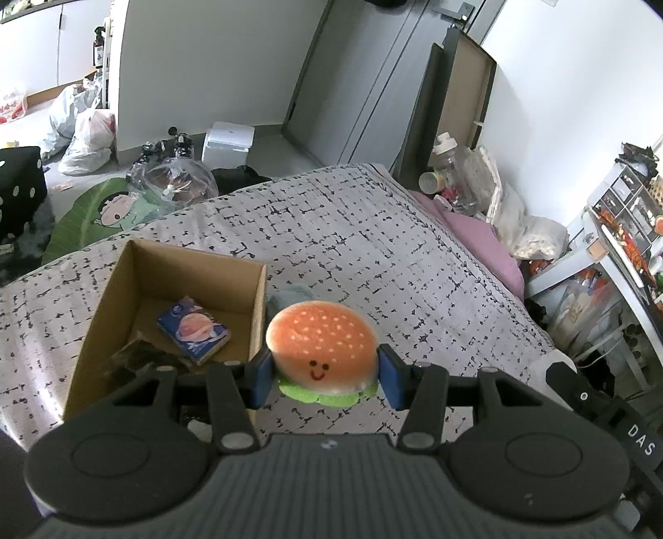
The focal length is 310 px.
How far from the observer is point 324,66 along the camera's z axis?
123.0 centimetres

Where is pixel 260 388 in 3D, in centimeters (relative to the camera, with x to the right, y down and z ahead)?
(-2.3, 3.8, 9.9)

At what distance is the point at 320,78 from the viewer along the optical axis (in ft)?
4.196

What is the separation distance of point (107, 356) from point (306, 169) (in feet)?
4.441

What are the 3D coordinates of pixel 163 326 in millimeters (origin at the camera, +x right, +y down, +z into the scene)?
(-175, 53, 291)

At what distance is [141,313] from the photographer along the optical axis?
30.9 cm

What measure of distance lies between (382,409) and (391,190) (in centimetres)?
45.6

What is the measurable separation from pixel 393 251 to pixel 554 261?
44.2 centimetres

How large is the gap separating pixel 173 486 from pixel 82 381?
0.730ft

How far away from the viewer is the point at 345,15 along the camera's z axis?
1019 millimetres

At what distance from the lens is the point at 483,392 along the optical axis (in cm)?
7.7

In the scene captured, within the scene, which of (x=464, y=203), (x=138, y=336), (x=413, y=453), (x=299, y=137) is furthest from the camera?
(x=299, y=137)

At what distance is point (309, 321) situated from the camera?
12.4 centimetres

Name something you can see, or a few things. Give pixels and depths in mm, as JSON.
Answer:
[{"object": "open cardboard box", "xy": [124, 290], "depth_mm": 269}, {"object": "pink sheet", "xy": [476, 236], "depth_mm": 649}, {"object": "blue packet", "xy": [192, 330], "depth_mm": 295}, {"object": "plush hamburger", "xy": [322, 352], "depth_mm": 117}, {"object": "white box", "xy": [227, 143], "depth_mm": 1139}]

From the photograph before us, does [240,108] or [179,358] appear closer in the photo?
[179,358]

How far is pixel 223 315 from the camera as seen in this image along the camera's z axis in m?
0.343

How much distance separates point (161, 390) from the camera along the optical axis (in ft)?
0.245

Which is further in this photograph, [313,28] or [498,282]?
[313,28]
